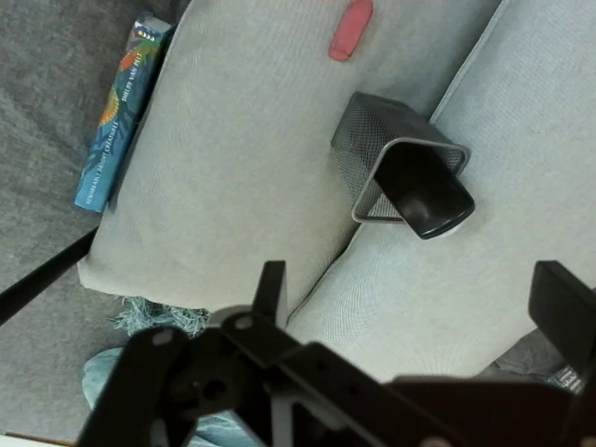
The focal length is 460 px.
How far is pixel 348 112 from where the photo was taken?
467 millimetres

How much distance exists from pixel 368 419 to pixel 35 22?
709 millimetres

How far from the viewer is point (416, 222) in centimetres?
41.5

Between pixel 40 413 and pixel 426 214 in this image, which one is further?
pixel 40 413

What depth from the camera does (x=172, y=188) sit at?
1.779 ft

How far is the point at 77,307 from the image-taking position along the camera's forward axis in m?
0.900

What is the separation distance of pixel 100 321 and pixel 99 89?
47.8cm

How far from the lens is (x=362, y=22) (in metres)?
0.409

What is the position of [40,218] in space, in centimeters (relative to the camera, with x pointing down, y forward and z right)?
(-0.8, 76.6, -41.8)

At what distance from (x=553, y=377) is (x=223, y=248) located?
697 mm

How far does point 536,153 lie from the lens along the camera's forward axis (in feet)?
1.308

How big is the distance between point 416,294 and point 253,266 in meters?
0.217

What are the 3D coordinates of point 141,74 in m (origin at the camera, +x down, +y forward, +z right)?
(-0.169, 0.528, -0.176)

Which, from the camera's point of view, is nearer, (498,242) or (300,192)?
(498,242)

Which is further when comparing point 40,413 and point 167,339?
point 40,413

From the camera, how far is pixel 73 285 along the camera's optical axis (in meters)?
0.864

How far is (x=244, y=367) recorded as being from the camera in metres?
0.110

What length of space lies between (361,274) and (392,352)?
0.424 feet

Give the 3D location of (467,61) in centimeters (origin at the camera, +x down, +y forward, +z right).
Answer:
(-15.5, 42.8, 16.2)

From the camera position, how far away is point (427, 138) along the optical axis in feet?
1.301

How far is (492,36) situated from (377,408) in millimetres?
407

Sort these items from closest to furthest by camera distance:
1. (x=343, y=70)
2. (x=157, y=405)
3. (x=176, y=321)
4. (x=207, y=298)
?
(x=157, y=405) < (x=343, y=70) < (x=207, y=298) < (x=176, y=321)

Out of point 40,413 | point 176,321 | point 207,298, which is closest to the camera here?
point 207,298
